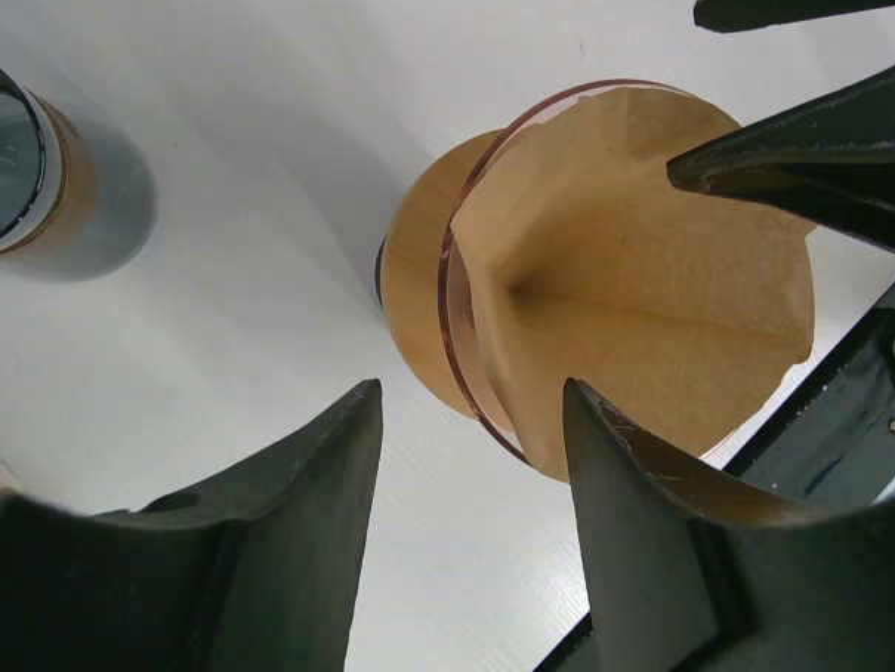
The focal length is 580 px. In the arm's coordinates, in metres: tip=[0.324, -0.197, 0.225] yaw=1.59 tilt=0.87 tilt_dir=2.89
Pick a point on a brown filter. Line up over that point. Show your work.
Brown filter: pixel (616, 280)
Going straight down, the gripper lands at: (463, 386)
Gap right in the picture ≈ 0.069 m
Gap up in the picture ≈ 0.030 m
Picture right, in the arm's axes = (cos(yaw), sin(yaw)) = (cos(1.59), sin(1.59)) = (-0.019, 1.000)
Picture up, in the arm's axes = (-sin(yaw), cos(yaw)) = (-1.000, -0.019)
Move = gap right * picture right + gap up * picture up = 0.069 * (-0.019, 1.000) + 0.030 * (-1.000, -0.019) = (-0.031, 0.068) m
New position = tip + move = (0.324, -0.197) + (-0.031, 0.068) = (0.293, -0.129) m
Length of the move = sqrt((-0.031)^2 + 0.068^2) = 0.075 m
Lined up before moving (within 0.02 m)? 0.075 >= 0.02, so no
